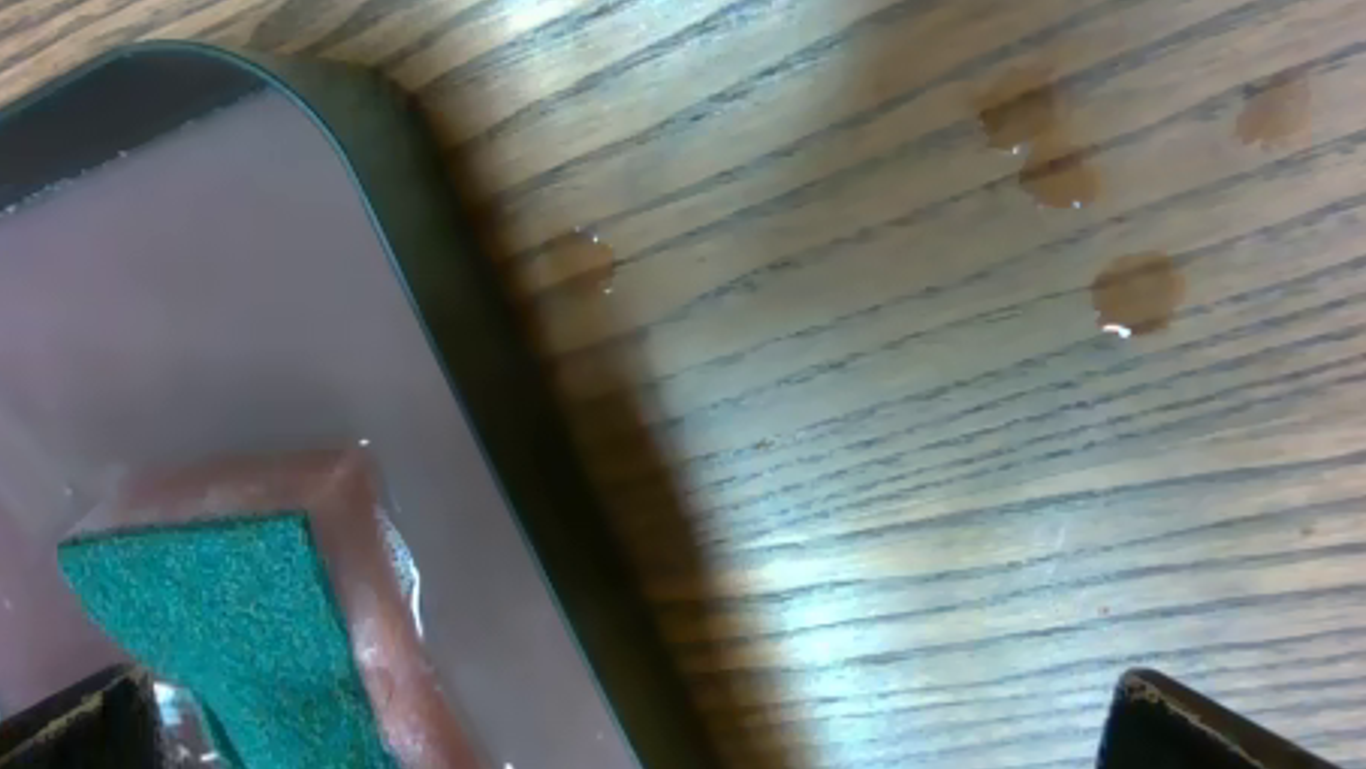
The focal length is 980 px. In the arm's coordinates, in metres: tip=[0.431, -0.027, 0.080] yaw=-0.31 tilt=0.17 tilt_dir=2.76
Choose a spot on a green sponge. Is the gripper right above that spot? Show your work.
Green sponge: at (260, 683)
Where the gripper would land: (711, 370)
Offset right in the image ~ -0.079 m
Offset up in the image ~ -0.058 m
Image right, in the arm's axes = (cos(yaw), sin(yaw)) = (cos(-0.31), sin(-0.31)) = (0.952, -0.305)
Image up, in the arm's axes = (-sin(yaw), cos(yaw)) = (0.305, 0.952)
Move = offset right * image right + offset up * image up = -0.079 * (0.952, -0.305) + (-0.058) * (0.305, 0.952) = (-0.093, -0.031) m
New position = tip + move = (0.431, -0.027) + (-0.093, -0.031) = (0.338, -0.058) m
Length of the move = sqrt((-0.093)**2 + (-0.031)**2) = 0.098 m
Lined up (within 0.02 m)? 0.098 >= 0.02, so no
